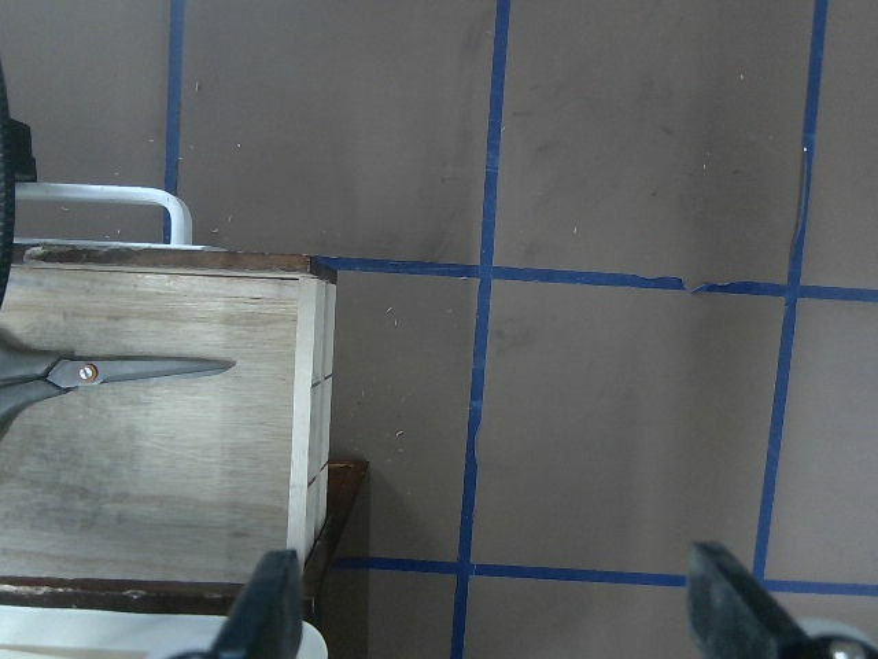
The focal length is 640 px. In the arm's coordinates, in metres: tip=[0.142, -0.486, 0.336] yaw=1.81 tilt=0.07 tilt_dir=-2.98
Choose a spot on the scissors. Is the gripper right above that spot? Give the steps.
Scissors: pixel (34, 376)
Spot straight below the gripper: (459, 391)
Gap right in the picture ≈ -0.249 m
Gap up in the picture ≈ 0.031 m
Picture right, in the arm's axes = (cos(yaw), sin(yaw)) = (cos(1.81), sin(1.81)) = (-0.237, 0.972)
Picture up, in the arm's axes = (-sin(yaw), cos(yaw)) = (-0.972, -0.237)
Move = gap right × picture right + gap up × picture up = -0.249 × (-0.237, 0.972) + 0.031 × (-0.972, -0.237) = (0.029, -0.249) m
New position = tip + move = (0.142, -0.486) + (0.029, -0.249) = (0.171, -0.735) m
Length of the move = √(0.029² + (-0.249)²) = 0.251 m
Lined up (within 0.02 m)? 0.251 ≥ 0.02, so no
